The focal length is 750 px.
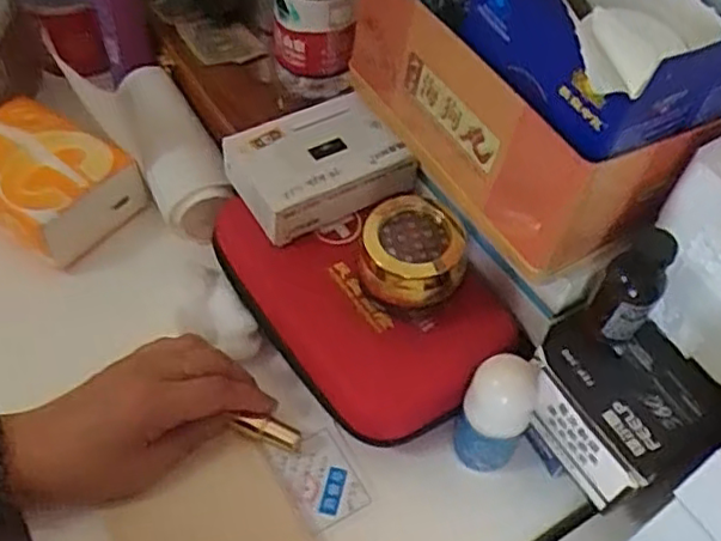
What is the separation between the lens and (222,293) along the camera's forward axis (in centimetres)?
50.4

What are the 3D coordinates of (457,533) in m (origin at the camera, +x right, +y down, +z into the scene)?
(0.057, 0.156, 0.443)

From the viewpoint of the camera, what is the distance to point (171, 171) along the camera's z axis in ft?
1.752

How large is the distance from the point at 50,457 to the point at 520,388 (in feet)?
0.845

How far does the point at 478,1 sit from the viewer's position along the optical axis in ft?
1.218

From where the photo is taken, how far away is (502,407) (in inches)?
15.63

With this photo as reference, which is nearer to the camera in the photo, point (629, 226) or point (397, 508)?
point (629, 226)

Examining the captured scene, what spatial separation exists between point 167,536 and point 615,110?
0.326m

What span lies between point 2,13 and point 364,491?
46.4cm

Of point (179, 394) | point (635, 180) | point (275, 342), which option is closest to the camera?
point (635, 180)

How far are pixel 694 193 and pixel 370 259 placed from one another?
0.570 feet

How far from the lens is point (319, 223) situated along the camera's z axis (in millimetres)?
489

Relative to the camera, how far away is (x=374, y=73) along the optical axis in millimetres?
508

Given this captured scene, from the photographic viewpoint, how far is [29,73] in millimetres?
638

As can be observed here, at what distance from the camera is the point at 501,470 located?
455mm

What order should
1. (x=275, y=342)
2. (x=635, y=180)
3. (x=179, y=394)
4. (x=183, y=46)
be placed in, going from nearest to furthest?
(x=635, y=180)
(x=179, y=394)
(x=275, y=342)
(x=183, y=46)

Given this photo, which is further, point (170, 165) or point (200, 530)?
point (170, 165)

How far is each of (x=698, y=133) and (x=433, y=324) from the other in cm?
18.4

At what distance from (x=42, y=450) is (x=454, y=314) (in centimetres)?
24.8

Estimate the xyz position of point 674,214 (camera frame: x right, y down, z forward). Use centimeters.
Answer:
(15.8, -2.8, 37.4)

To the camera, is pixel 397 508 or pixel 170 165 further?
pixel 170 165

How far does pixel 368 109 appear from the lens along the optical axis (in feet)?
1.703

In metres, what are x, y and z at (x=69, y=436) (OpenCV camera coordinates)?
(-0.159, 0.090, 0.408)
